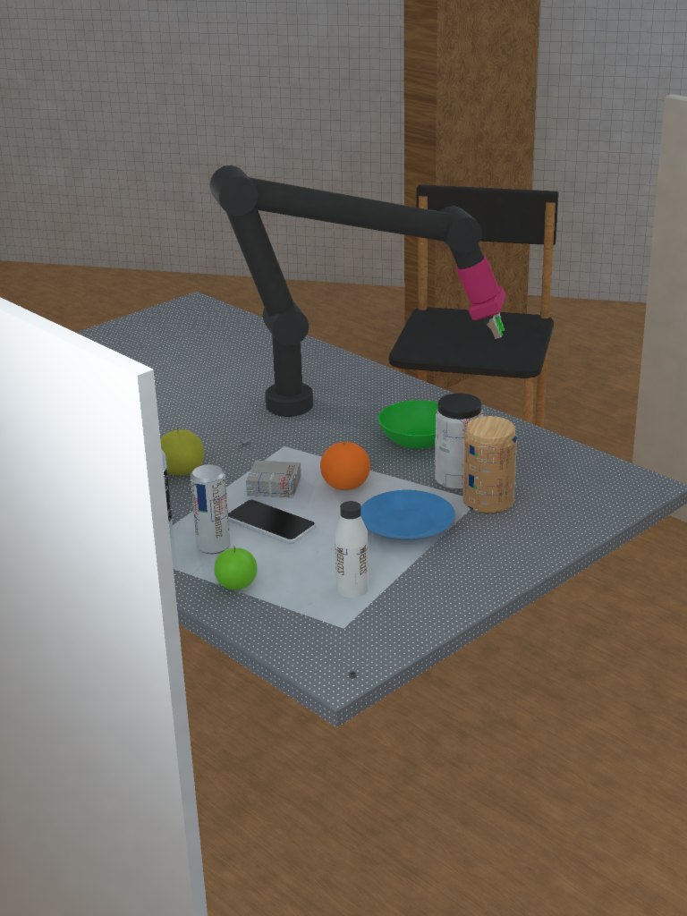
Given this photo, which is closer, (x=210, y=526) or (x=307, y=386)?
(x=210, y=526)

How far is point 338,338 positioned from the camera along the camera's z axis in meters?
5.165

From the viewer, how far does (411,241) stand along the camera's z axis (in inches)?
177.88

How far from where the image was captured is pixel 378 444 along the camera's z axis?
2405 millimetres

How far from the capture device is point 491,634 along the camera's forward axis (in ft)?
11.281

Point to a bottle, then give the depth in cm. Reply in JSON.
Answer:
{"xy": [351, 552], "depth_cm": 193.8}

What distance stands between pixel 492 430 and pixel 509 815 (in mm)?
1093

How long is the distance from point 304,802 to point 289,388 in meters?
0.968

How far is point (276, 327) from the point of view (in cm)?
242.4

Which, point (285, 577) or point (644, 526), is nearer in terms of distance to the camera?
point (285, 577)

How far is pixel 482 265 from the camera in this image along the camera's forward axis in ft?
8.293

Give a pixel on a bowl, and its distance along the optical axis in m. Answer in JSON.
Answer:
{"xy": [410, 423], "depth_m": 2.448}

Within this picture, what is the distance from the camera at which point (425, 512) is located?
2.181 metres

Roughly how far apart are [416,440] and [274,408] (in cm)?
31.5

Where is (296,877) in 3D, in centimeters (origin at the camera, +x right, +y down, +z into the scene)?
(-9.5, 85.1, 271.8)

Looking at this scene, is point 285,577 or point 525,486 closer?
point 285,577

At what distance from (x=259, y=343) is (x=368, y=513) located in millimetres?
771

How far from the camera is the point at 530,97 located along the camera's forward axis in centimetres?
454.1

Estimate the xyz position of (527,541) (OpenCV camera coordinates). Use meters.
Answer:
(0.288, 0.131, 2.102)
